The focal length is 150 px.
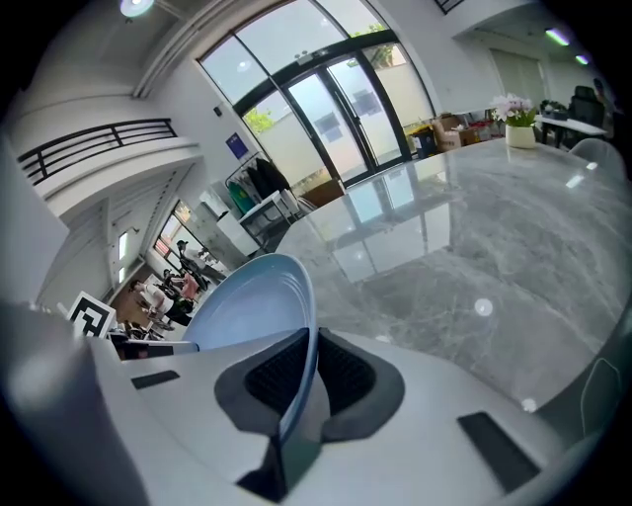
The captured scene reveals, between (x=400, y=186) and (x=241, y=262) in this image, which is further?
(x=241, y=262)

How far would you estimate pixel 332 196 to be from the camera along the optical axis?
252.6 cm

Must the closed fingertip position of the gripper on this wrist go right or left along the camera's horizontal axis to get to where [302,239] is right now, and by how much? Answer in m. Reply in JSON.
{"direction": "left", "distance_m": 0.035}

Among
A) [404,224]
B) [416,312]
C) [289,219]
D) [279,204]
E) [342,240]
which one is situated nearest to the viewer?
[416,312]

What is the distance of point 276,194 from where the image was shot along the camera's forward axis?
2.024m

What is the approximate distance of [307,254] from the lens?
0.371m

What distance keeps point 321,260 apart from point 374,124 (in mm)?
3202

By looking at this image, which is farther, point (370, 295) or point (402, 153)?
point (402, 153)

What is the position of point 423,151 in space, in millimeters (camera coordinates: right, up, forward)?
(1959, 1931, 2064)

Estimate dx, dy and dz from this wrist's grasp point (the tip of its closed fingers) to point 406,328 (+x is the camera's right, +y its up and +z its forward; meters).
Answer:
(0.107, -0.027, 0.037)

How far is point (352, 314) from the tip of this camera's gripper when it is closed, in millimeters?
107

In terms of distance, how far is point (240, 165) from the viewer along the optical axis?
2.384 m

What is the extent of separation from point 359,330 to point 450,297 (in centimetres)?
11.6

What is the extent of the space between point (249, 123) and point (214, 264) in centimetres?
372.9

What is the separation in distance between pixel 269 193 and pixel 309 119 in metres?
1.579

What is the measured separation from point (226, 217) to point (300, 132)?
213.3 cm

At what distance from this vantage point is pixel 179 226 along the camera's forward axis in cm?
346.8

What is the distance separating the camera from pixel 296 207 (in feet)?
8.555

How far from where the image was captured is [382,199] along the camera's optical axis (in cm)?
37.9

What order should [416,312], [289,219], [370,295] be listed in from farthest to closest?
[289,219], [370,295], [416,312]

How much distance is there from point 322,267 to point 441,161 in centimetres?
53.1

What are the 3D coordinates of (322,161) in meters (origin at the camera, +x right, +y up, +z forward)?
(0.115, 1.845, 2.613)

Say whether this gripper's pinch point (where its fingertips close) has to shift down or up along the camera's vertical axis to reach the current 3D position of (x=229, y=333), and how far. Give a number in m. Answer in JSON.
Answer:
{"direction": "down", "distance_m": 0.042}

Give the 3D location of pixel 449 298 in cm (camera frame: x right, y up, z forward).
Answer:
(15.3, -4.8, 13.4)

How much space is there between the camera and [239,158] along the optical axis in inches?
90.93

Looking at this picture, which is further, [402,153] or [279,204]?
[402,153]

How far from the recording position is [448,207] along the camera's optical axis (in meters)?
0.228
